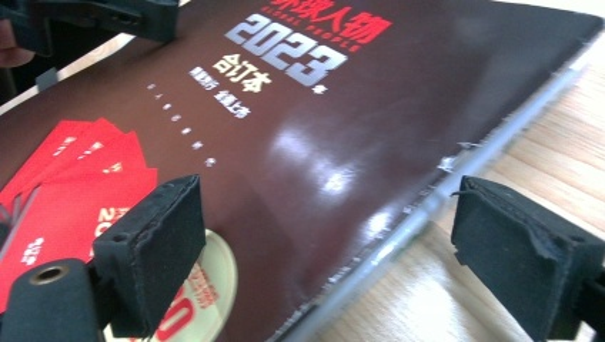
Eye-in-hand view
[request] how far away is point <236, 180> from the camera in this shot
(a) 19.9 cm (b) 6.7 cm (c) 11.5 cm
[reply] (c) 11.5 cm
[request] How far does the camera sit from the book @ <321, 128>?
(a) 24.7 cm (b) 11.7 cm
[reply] (b) 11.7 cm
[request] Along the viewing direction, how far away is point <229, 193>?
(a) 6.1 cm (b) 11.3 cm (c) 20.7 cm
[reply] (b) 11.3 cm
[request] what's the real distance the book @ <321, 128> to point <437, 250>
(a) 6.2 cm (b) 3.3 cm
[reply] (a) 6.2 cm
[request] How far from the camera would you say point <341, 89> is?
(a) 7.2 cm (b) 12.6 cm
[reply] (b) 12.6 cm
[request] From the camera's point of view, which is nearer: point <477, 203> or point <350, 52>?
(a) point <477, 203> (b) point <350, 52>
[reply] (a) point <477, 203>
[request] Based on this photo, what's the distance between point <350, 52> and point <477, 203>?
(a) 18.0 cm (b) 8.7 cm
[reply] (b) 8.7 cm
